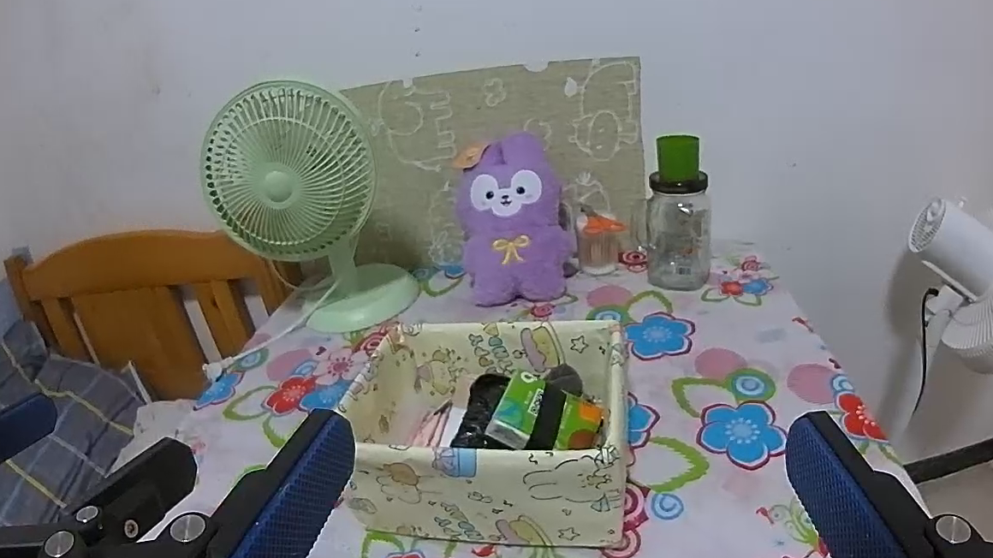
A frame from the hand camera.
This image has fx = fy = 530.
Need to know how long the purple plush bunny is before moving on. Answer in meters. 0.219m
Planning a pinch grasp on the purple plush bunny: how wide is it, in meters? 0.126m
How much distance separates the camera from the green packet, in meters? 0.350m
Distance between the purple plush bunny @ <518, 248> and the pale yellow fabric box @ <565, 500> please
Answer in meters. 0.388m
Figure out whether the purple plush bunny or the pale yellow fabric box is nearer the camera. The pale yellow fabric box
